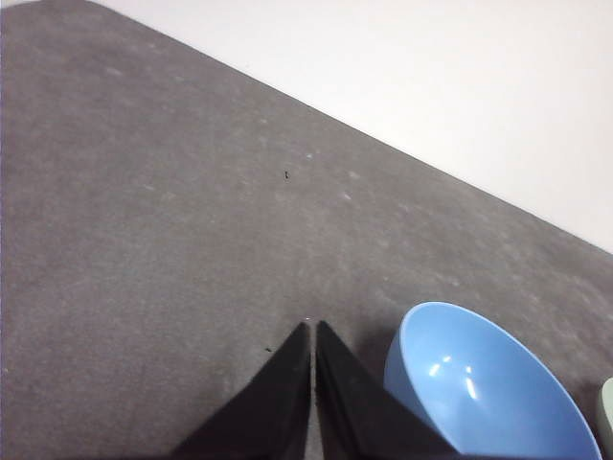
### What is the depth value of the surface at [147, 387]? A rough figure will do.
22 cm

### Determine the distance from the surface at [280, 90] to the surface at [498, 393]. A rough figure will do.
54 cm

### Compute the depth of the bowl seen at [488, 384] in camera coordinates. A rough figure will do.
31 cm

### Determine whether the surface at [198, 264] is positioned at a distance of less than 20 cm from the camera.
no

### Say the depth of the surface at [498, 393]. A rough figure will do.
30 cm

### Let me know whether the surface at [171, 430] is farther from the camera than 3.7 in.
yes

